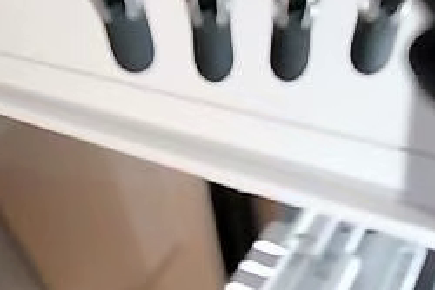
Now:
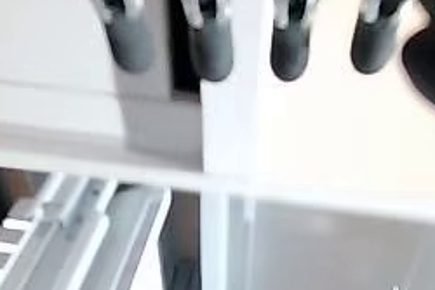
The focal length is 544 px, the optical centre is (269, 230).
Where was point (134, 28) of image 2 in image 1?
on the gripper
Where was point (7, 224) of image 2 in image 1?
[262, 246]
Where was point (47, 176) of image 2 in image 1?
[301, 209]
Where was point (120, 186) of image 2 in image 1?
[368, 231]
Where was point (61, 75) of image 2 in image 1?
[357, 127]
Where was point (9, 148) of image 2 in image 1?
[290, 186]
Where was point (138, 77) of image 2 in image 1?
out of view
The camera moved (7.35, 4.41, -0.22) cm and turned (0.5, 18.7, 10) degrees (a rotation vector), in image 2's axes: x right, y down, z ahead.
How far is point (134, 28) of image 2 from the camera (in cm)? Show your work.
Match in image 1: it moves with the camera, so can't triangulate
Estimated depth ~ 14.7 cm
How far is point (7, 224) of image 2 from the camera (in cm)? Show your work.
Match in image 1: (262, 246)
Lens distortion: small
Corrected for the turn = (262, 246) rotated by (-0.5, -18.7, -10) degrees = (82, 269)
Disparity in x = 82 - 7 = 75 px
Pixels from centre = 82 - 269 = -187 px
Depth = (focal length * move right - pixels from centre * move ahead) / disparity = (544 * 7.35 - (-187) * (-0.22)) / 75 = (3998.4 - 41.14) / 75 = 3957.26 / 75 = 52.8 cm
